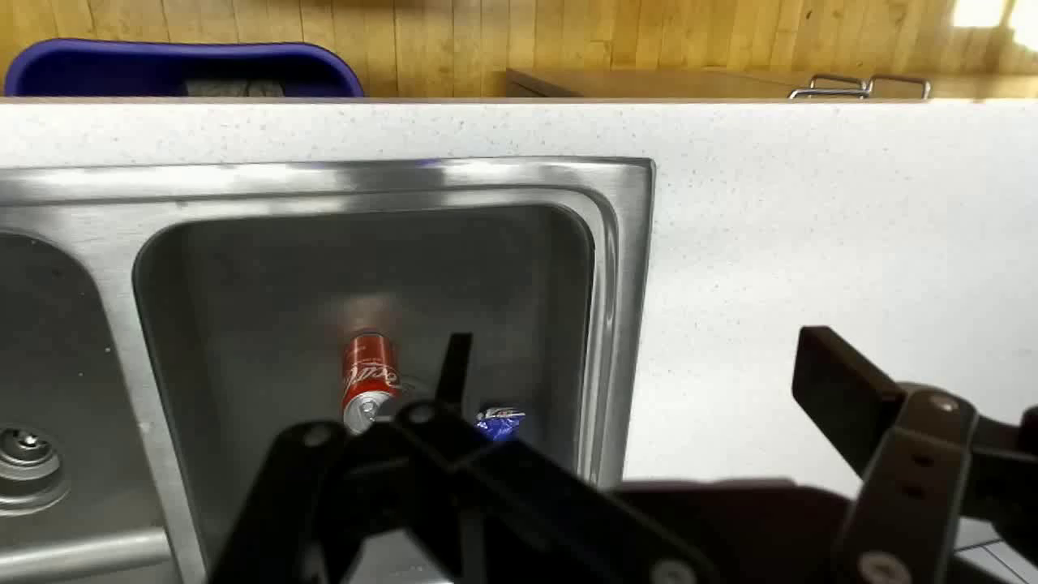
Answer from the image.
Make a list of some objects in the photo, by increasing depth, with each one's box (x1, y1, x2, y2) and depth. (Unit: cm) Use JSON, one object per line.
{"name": "stainless steel sink", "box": [0, 158, 652, 583], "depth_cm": 48.6}
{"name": "red soda can", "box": [341, 332, 401, 434], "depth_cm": 57.9}
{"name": "blue snack wrapper", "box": [475, 407, 525, 441], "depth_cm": 65.2}
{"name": "blue plastic bin", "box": [5, 39, 363, 97], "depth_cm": 67.1}

